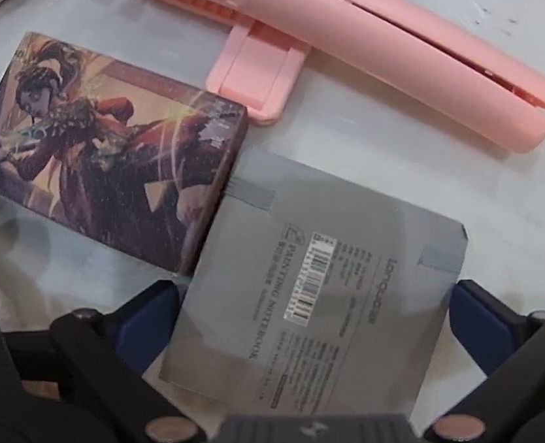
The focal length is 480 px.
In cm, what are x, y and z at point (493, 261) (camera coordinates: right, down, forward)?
(8.3, 1.7, 17.2)

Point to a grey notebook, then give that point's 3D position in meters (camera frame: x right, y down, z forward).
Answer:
[332, 274], at (0.016, 0.015, 0.134)

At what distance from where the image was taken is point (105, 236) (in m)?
0.145

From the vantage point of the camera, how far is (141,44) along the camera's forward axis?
17.8cm

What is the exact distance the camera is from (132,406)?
66mm

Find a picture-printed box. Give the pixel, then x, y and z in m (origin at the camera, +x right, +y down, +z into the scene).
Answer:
[110,150], at (-0.052, -0.021, 0.148)

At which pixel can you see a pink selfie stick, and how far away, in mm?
[325, 6], 141 mm

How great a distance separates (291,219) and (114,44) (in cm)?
10.6

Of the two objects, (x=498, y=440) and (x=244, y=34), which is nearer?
(x=498, y=440)

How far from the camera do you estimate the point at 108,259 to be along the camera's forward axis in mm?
168

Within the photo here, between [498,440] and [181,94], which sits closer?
[498,440]

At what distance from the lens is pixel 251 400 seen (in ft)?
0.426

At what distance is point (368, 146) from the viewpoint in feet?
0.578

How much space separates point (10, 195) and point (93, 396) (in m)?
0.101

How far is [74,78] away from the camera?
0.151 m

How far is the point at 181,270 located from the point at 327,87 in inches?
3.42

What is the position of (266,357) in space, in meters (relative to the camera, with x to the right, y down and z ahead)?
(-0.002, 0.037, 0.131)

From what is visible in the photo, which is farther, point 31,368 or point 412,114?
point 412,114

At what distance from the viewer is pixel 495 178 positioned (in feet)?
0.576

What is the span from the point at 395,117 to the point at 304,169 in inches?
2.35
